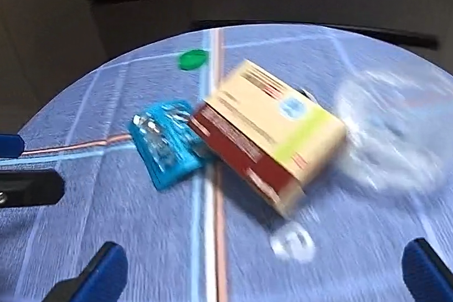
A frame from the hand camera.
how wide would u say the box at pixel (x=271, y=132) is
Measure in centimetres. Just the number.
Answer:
7.6
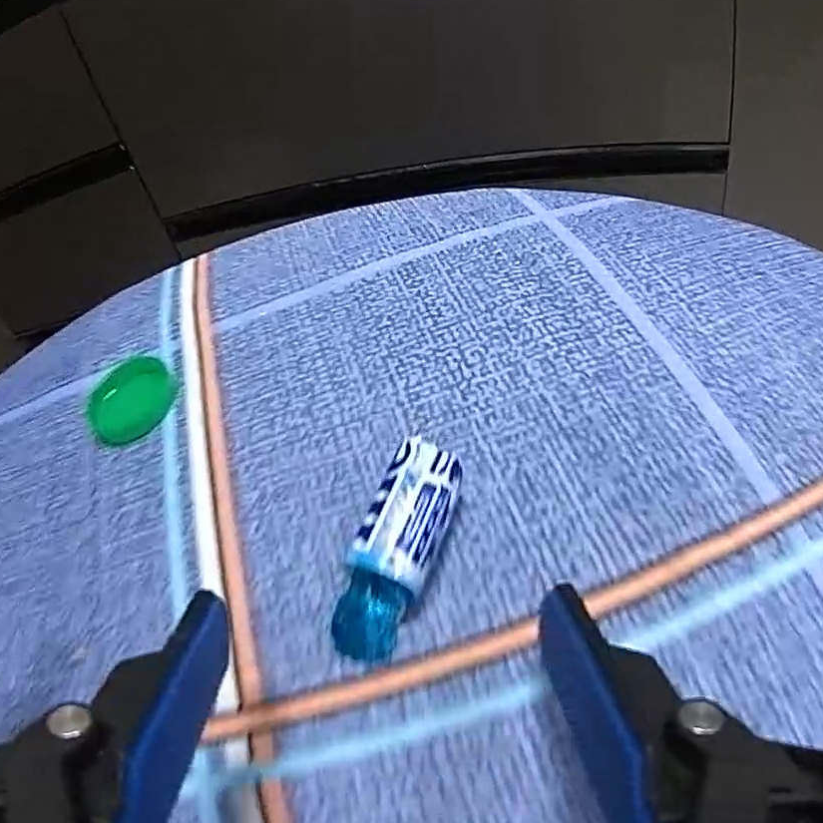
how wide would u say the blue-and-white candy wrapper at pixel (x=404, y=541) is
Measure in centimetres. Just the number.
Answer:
2.0
